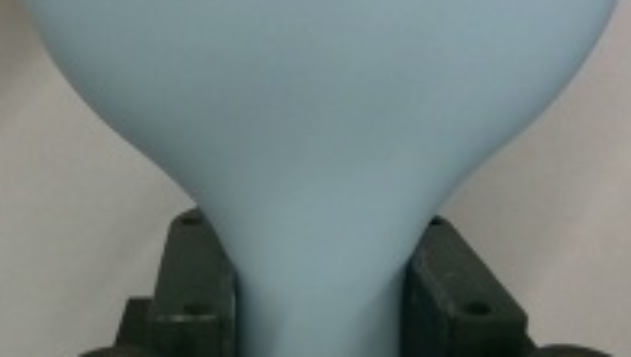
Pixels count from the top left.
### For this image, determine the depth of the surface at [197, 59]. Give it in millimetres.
71 millimetres

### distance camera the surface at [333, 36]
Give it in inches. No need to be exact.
3 inches

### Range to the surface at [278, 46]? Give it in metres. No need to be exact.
0.07 metres

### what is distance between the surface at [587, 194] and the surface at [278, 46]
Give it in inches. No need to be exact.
5 inches

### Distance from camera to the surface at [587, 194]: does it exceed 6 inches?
yep

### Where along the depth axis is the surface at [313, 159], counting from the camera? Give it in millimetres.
76 millimetres

